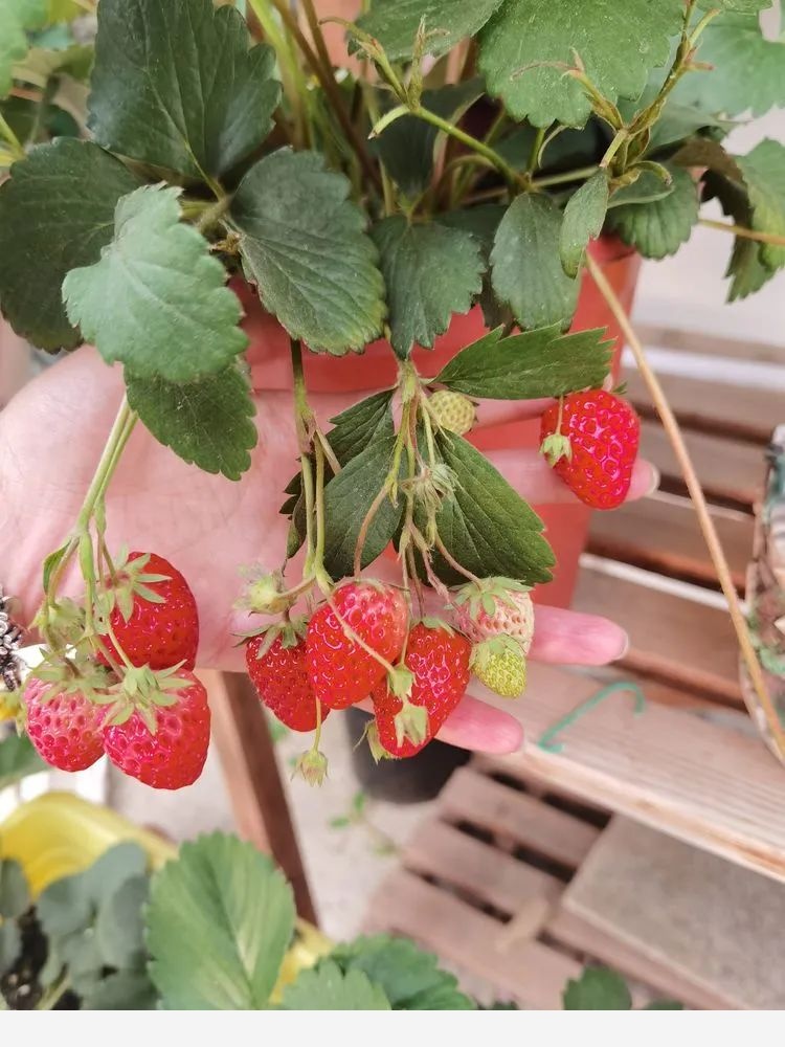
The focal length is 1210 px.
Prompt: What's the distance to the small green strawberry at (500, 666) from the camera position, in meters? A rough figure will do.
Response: 0.36 meters

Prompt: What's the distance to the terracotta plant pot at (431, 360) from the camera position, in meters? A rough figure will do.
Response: 0.46 meters

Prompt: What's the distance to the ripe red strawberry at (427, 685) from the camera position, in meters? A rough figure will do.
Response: 0.36 meters

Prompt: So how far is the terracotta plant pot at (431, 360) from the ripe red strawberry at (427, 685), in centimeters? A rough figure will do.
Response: 15 centimeters

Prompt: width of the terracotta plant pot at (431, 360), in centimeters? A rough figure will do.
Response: 15 centimeters

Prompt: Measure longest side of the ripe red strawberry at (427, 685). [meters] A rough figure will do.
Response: 0.04 meters

